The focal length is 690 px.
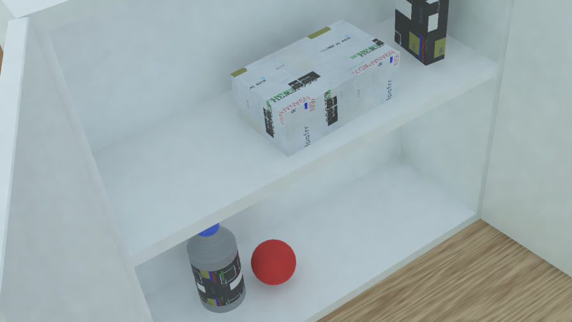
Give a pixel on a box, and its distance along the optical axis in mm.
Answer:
[315, 85], 728 mm

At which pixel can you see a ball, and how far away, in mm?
(273,262), 902 mm

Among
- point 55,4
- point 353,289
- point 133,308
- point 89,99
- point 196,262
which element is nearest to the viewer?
point 55,4

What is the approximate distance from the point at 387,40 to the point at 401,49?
0.090 ft

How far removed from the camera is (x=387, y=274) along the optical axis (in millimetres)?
955

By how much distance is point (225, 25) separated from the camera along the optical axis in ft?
2.561

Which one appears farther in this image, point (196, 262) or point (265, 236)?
point (265, 236)

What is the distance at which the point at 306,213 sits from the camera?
1036 millimetres

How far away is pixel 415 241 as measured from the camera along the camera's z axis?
97.8 centimetres

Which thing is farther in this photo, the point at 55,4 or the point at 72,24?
the point at 72,24

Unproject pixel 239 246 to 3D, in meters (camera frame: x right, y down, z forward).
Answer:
(-0.067, 0.125, 0.999)

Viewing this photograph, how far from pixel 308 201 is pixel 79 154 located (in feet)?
1.756

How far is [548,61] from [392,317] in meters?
0.377

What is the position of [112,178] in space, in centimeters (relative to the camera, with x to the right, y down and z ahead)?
(-18.6, 1.9, 73.6)

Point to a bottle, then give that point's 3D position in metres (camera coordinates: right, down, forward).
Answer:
(217, 269), at (-0.085, 0.135, 0.856)

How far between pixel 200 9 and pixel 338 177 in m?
0.397

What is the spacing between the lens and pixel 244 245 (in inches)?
39.39

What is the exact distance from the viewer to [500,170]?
934 mm

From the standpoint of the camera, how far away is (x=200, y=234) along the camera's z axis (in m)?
0.837

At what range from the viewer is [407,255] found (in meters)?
0.961
